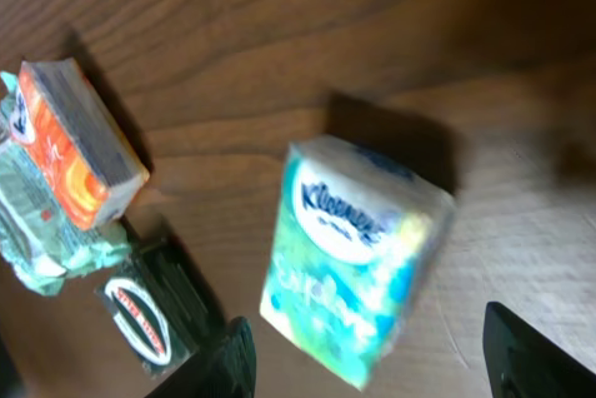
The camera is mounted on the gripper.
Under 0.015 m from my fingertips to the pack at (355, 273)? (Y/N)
N
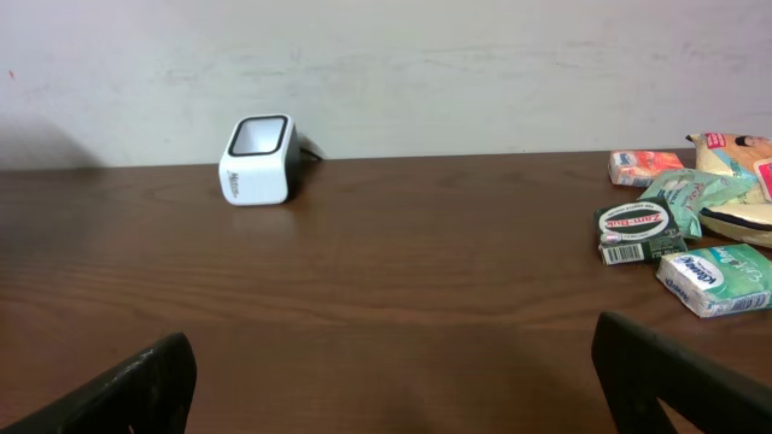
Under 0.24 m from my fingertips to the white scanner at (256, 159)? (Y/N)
N
